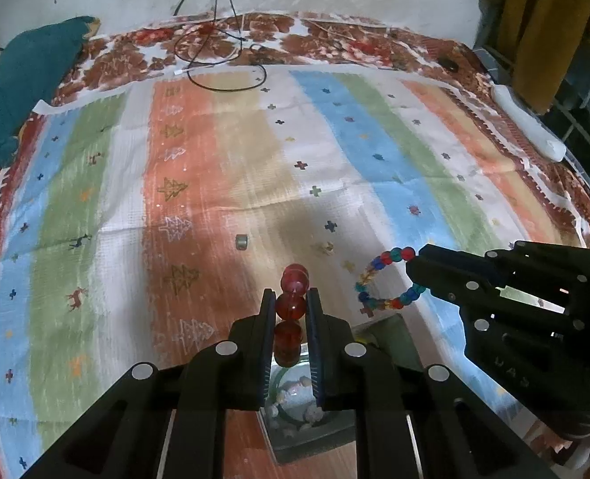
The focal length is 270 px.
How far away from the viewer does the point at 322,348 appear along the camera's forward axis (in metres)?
0.079

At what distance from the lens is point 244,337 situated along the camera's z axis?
0.279 ft

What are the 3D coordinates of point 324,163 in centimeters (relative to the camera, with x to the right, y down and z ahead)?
(4.5, -11.5, 40.1)

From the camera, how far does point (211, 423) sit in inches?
1.89

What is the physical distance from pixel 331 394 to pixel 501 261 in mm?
129

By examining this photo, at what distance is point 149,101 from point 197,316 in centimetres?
43.8

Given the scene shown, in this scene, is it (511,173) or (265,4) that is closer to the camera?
(511,173)

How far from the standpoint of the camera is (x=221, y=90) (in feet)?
1.564

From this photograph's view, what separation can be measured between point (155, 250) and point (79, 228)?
0.426ft

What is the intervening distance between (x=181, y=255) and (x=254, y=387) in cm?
25.1

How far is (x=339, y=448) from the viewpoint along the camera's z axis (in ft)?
0.656

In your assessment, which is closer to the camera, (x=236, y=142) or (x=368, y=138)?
(x=236, y=142)

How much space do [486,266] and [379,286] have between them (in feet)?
0.605

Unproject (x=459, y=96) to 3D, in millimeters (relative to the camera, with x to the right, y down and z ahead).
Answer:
(570, -483, 716)

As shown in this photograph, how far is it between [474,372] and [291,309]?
11.54 inches

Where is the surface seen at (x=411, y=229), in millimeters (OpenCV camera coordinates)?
(162, -13, 356)

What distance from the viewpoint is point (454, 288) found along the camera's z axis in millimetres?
121

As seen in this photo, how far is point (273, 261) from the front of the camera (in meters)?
0.306

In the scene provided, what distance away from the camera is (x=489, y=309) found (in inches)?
3.80

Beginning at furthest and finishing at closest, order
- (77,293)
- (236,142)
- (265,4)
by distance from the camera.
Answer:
(265,4), (236,142), (77,293)

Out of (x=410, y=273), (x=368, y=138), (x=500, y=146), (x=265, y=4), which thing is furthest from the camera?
(x=265, y=4)

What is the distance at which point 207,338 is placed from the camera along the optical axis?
24.0cm

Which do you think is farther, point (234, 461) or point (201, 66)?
point (201, 66)
